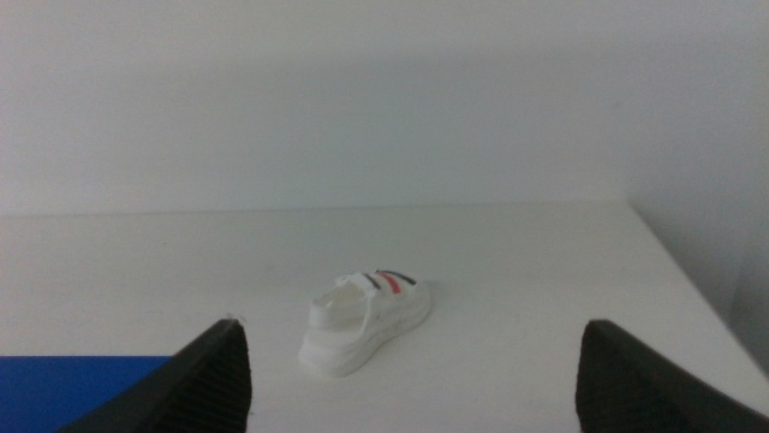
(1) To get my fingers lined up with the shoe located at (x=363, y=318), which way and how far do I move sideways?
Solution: Left: 2.4 cm.
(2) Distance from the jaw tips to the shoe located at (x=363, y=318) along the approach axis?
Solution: 27.0 cm.
